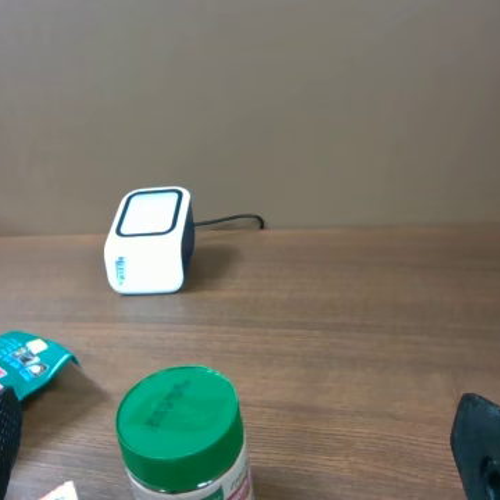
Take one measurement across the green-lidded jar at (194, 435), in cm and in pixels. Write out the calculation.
True span ≈ 6.0 cm
Edge pixels: (120, 447), (243, 428)
Span in pixels = √((243 − 120)² + (447 − 428)²) = 124 px
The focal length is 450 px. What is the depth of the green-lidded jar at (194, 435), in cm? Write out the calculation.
Distance = focal length × true span ÷ span in pixels = 450 × 6.0 ÷ 124 = 21.8 cm
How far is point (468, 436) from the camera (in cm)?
8.8
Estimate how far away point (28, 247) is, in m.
0.687
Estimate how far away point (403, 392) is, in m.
0.339
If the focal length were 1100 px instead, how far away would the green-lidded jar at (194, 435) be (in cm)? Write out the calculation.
Distance = focal length × true span ÷ span in pixels = 1100 × 6.0 ÷ 124 = 53.2 cm
